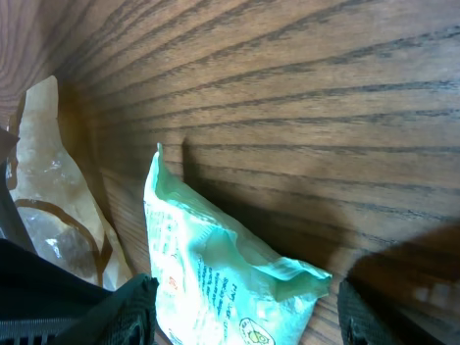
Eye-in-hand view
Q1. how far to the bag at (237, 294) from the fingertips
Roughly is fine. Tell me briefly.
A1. Around 12 mm to the bag at (237, 294).

